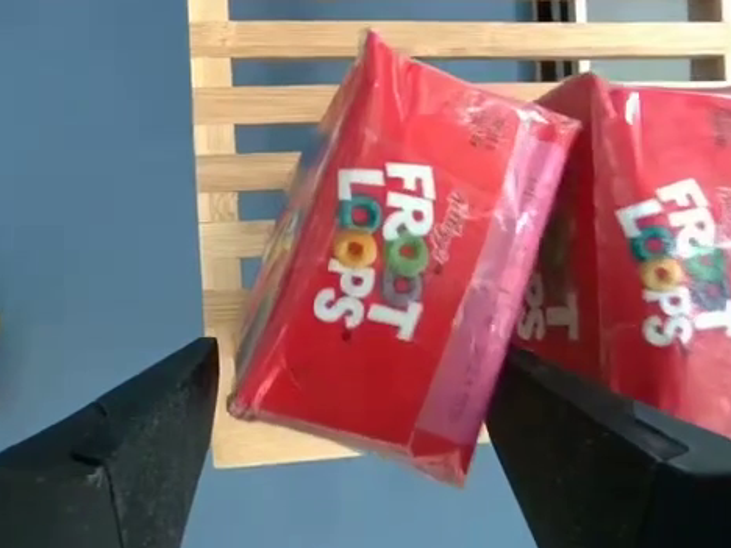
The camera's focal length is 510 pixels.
how far away is the red cereal box at pixel (381, 313) from the camera in this shot
Report lengths in centimeters. No need to be exact. Say it as you would aloud.
nine centimetres
